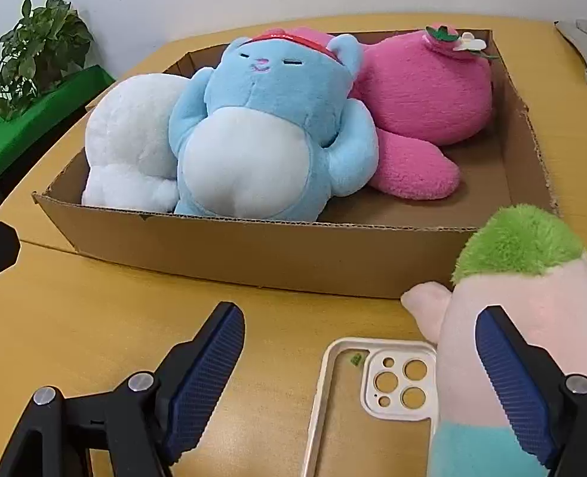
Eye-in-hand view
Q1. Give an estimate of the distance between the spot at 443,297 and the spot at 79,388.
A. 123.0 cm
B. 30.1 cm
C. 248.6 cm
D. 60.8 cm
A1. B. 30.1 cm

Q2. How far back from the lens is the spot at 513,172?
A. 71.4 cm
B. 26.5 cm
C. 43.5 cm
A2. B. 26.5 cm

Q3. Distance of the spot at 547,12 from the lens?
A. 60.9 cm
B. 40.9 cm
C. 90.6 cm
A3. A. 60.9 cm

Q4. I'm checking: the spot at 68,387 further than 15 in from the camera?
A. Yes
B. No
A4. B. No

